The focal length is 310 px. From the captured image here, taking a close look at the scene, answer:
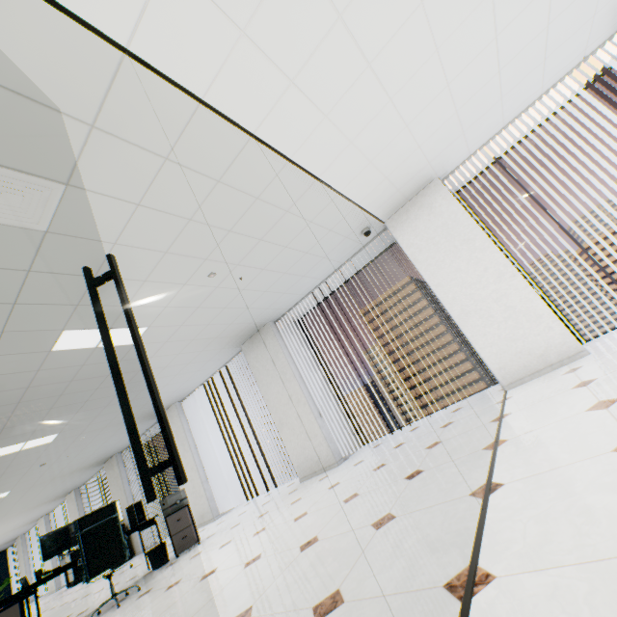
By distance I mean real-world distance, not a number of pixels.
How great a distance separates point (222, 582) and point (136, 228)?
3.24 m

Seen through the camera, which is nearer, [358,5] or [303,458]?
[358,5]

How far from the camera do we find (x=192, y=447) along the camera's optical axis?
7.93m

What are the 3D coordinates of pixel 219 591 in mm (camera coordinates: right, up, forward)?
(-731, -2318, 2527)

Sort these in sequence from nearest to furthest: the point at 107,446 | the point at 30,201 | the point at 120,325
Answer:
the point at 30,201 → the point at 120,325 → the point at 107,446

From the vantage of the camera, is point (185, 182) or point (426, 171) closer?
point (185, 182)

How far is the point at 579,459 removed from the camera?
1585 millimetres

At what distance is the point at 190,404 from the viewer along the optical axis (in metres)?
8.58

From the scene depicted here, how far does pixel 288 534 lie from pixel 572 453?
8.38 feet

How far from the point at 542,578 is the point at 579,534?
9.5 inches

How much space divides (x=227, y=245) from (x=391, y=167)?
2.26 metres

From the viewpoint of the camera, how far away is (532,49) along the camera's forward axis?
10.7 ft

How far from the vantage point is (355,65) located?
246cm

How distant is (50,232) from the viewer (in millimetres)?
2463

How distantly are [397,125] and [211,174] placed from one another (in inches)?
80.1

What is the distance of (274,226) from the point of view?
3.75 m

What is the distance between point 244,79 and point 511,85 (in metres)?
3.30

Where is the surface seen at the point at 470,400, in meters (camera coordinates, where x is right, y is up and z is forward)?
(2.50, -1.41, 4.74)

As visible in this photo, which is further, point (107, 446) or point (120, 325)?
point (107, 446)

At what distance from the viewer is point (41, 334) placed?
3439mm

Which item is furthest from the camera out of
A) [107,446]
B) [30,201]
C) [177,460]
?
[107,446]

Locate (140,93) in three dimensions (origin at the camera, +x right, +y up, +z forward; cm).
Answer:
(-106, 136, 195)

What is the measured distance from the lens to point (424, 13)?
2373 mm
